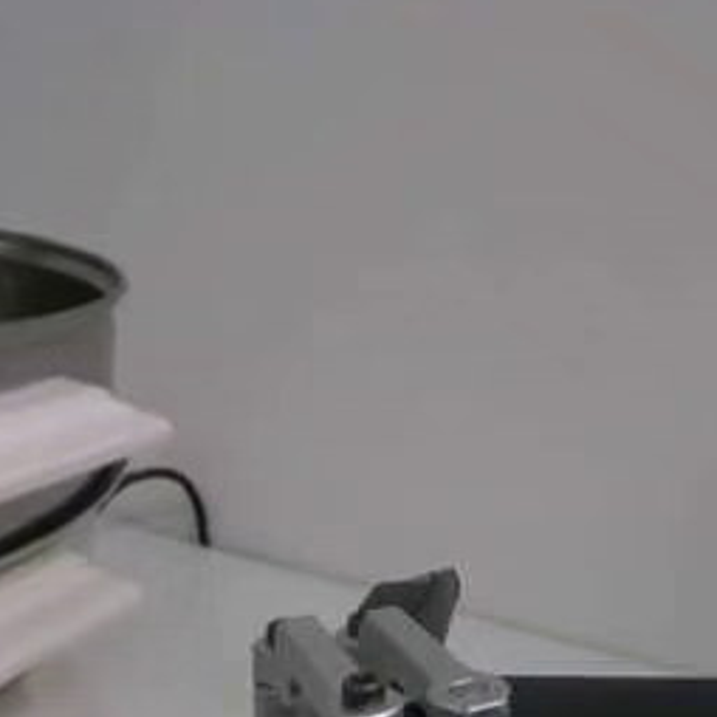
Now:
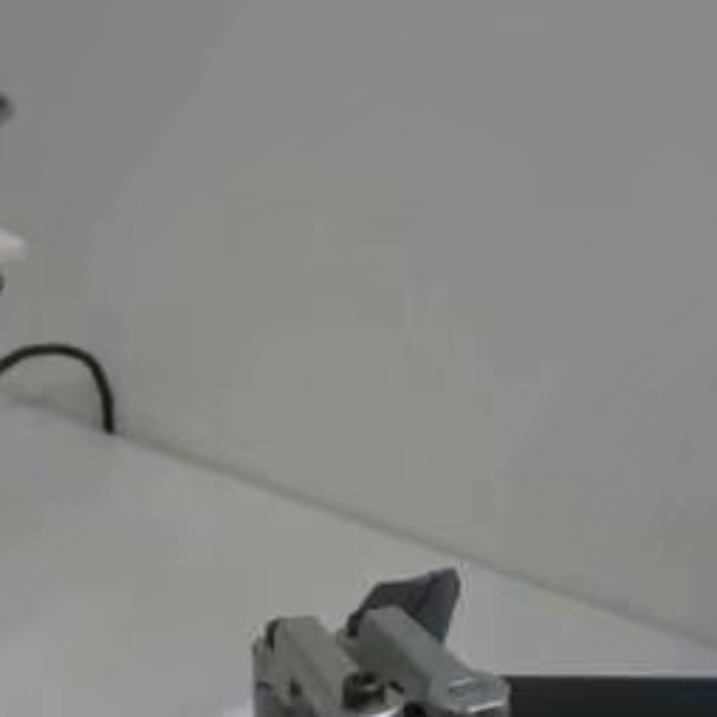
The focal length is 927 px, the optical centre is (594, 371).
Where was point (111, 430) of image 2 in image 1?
[205, 543]
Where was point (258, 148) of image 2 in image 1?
[332, 265]
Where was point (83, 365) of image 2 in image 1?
[178, 485]
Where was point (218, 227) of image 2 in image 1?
[299, 343]
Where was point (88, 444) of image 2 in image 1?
[182, 556]
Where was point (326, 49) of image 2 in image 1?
[391, 166]
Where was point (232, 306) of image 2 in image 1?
[318, 417]
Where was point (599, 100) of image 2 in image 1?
[663, 194]
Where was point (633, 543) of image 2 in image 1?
out of view
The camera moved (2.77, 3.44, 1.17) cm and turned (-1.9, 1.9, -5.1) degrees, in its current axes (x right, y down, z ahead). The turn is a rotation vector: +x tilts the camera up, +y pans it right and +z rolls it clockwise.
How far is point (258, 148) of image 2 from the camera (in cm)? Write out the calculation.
Same point in image 1: (332, 265)
Lens distortion: small
Corrected for the turn = (332, 265) rotated by (1.9, -1.9, 5.1) degrees = (309, 208)
Parallax in y = 208 - 148 = 60 px
Pixels from centre = 208 - 371 = -163 px
Depth = (focal length · move down - pixels from centre · move ahead) / parallax = (927 · 3.44 - (-163) · 1.17) / 60 = (3188.88 - (-190.71)) / 60 = 3379.59 / 60 = 56.3 cm
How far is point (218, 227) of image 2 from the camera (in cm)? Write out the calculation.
Same point in image 1: (299, 343)
Lens distortion: small
Corrected for the turn = (299, 343) rotated by (1.9, -1.9, 5.1) degrees = (269, 284)
Parallax in y = 284 - 227 = 57 px
Pixels from centre = 284 - 371 = -87 px
Depth = (focal length · move down - pixels from centre · move ahead) / parallax = (927 · 3.44 - (-87) · 1.17) / 57 = (3188.88 - (-101.79)) / 57 = 3290.67 / 57 = 57.7 cm
